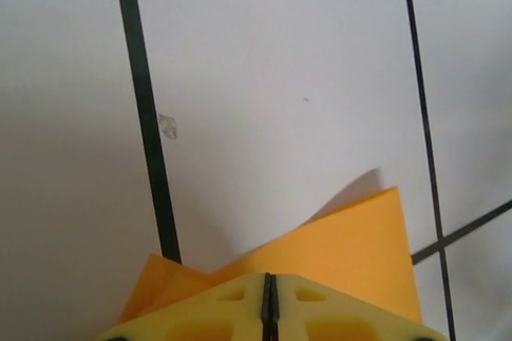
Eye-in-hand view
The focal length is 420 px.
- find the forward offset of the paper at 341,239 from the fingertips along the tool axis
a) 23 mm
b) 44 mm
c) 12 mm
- a
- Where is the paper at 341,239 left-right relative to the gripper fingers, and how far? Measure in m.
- Right: 0.020 m
